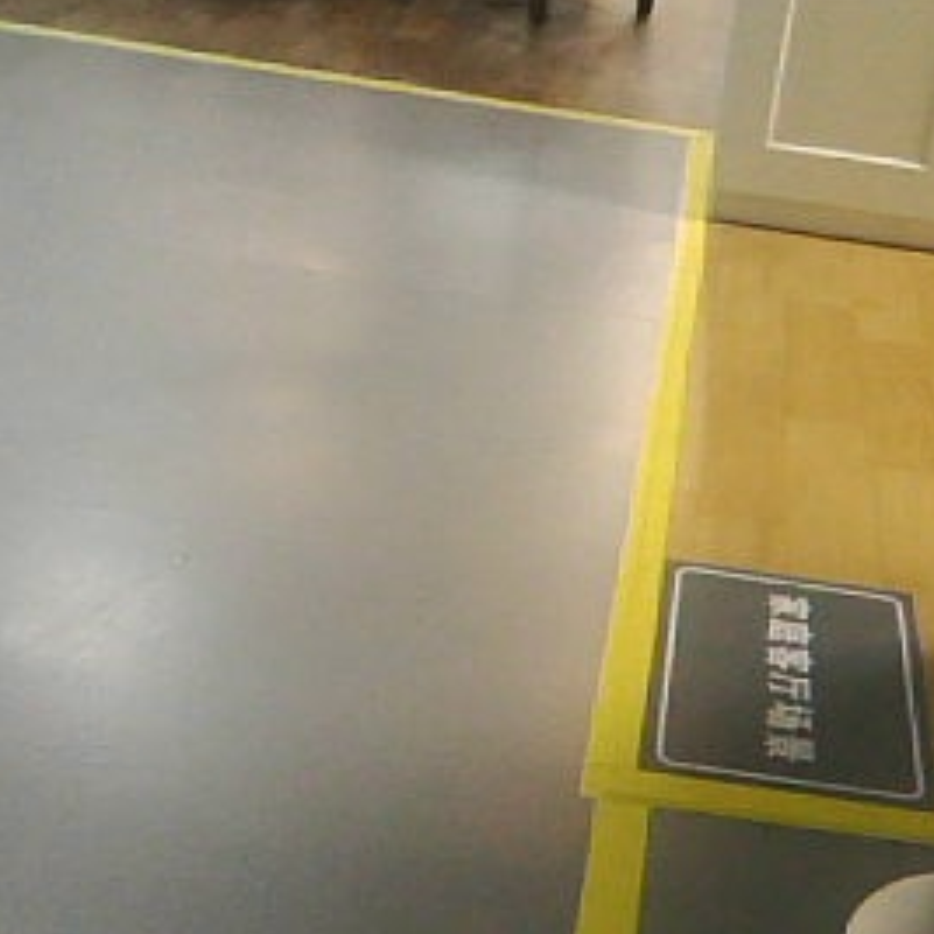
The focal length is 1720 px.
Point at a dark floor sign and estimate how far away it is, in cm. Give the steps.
Position in the image: (785, 673)
Endpoints: (660, 665), (920, 701)
Size in the image = sqrt((920 - 660)**2 + (701 - 665)**2) = 262 px
True size ~ 28.8 cm
Depth = focal length * true size / size in the image = 1720 * 28.8 / 262 = 189.1 cm
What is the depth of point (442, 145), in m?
3.48
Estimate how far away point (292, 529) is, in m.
2.07
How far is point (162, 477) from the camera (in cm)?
214.1
